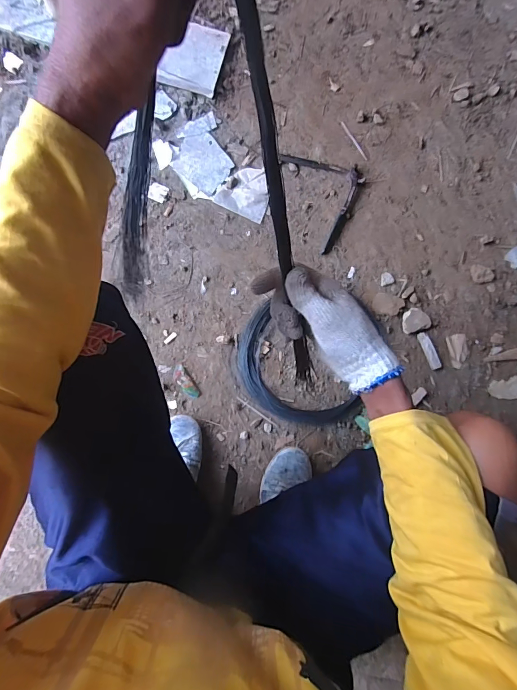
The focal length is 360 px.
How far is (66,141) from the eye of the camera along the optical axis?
0.21 metres

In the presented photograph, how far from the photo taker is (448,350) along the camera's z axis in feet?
2.69

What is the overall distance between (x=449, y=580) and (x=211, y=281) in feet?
2.18

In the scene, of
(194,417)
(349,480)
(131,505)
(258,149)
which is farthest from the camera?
(258,149)

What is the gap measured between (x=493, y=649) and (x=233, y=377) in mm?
586

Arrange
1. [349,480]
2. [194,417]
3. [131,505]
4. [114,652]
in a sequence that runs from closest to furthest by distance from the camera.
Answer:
[114,652] → [131,505] → [349,480] → [194,417]

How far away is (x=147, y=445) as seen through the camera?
41.0 cm

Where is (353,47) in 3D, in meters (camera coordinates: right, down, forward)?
(0.235, -0.739, 0.887)

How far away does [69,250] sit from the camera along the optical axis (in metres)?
0.24

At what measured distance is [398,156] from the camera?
867 mm

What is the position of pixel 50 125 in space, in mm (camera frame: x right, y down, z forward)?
(-118, -125, 202)

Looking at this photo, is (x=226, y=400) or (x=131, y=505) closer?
(x=131, y=505)

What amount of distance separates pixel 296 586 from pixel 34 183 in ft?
1.70

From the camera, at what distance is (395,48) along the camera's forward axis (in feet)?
2.93

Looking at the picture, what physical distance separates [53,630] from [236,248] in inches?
28.75

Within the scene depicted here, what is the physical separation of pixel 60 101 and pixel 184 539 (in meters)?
0.43

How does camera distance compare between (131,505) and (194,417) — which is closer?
(131,505)

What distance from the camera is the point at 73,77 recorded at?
19.4 cm

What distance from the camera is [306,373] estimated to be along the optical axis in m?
0.79

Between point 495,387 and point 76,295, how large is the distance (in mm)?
889

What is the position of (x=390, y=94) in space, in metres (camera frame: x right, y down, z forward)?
(0.324, -0.618, 0.877)

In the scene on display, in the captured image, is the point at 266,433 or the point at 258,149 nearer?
the point at 266,433

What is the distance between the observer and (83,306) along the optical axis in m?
0.28
